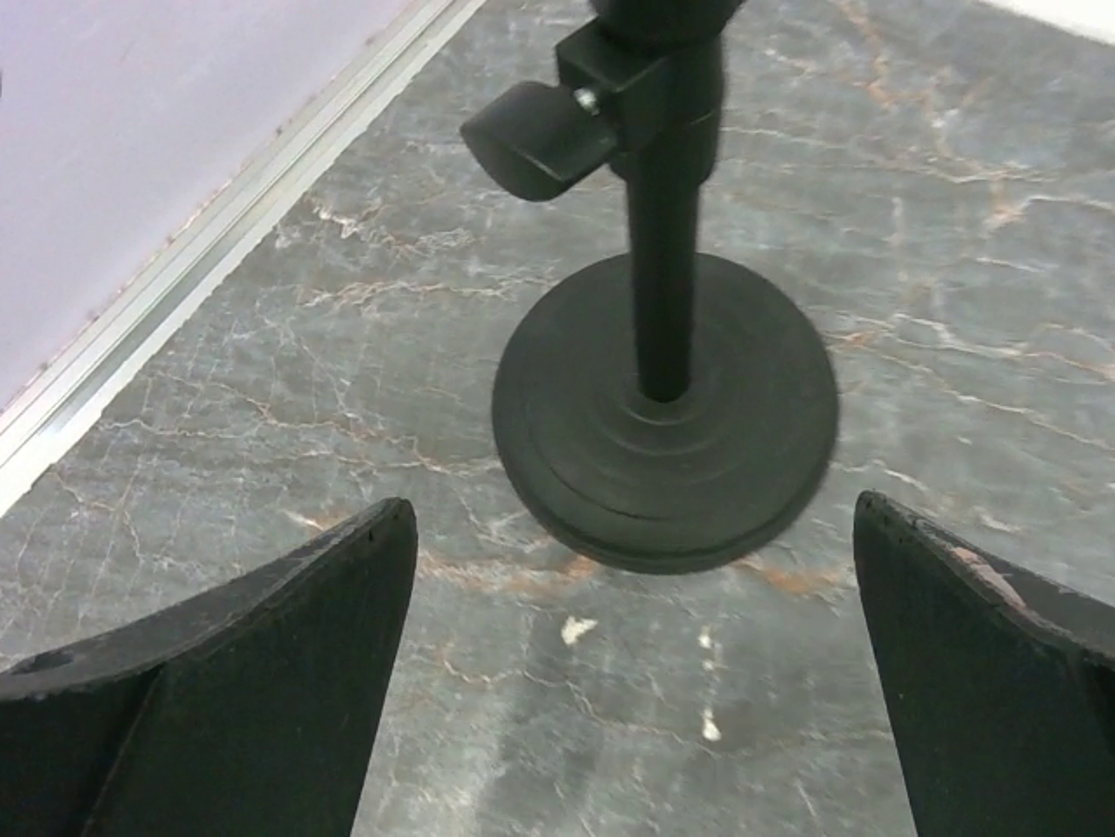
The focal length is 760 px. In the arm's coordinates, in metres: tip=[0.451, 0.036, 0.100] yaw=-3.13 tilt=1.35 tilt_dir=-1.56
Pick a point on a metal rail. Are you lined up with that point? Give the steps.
Metal rail: at (154, 314)
Spot straight below the gripper: (639, 612)
Error right in the image ~ -0.179 m
Error up in the image ~ 0.110 m
Image right, in the arm's axes = (cos(yaw), sin(yaw)) = (cos(-3.13), sin(-3.13)) = (-1.000, -0.012)
Image up, in the arm's axes = (-sin(yaw), cos(yaw)) = (0.012, -1.000)
Move = error right * image right + error up * image up = -0.179 * (-1.000, -0.012) + 0.110 * (0.012, -1.000) = (0.180, -0.108) m
Target = tip + move = (0.451, 0.036) + (0.180, -0.108) = (0.631, -0.072) m
Length of the move = sqrt(0.180**2 + (-0.108)**2) = 0.210 m
Lined up (within 0.02 m)? 0.210 >= 0.02, so no
